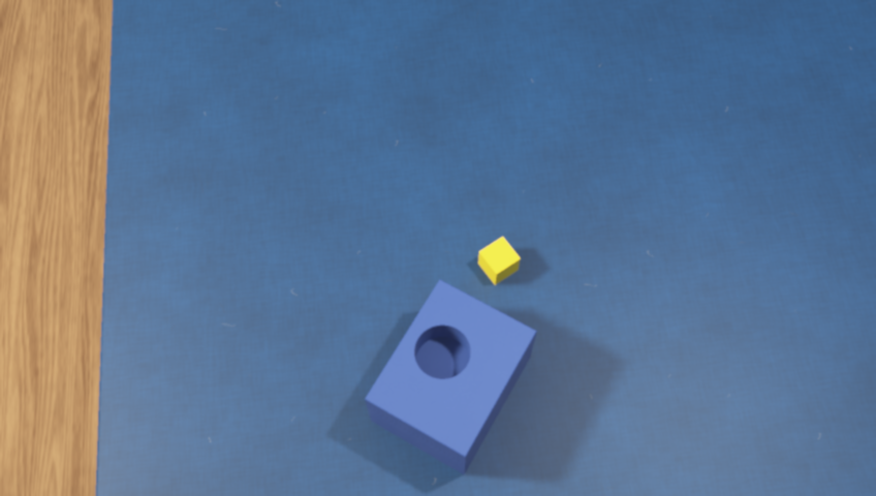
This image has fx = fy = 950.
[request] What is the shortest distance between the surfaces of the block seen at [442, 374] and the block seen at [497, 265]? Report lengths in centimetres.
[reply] 4
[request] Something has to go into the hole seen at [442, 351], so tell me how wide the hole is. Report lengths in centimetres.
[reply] 4
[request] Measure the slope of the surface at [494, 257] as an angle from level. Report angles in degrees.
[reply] 0
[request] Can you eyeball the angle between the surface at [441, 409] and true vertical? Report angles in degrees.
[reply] 90
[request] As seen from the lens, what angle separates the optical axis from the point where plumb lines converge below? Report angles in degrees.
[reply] 25
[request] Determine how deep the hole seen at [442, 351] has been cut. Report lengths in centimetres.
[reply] 2
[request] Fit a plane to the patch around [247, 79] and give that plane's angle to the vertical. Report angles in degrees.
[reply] 90
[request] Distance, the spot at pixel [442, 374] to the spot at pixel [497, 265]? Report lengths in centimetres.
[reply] 9
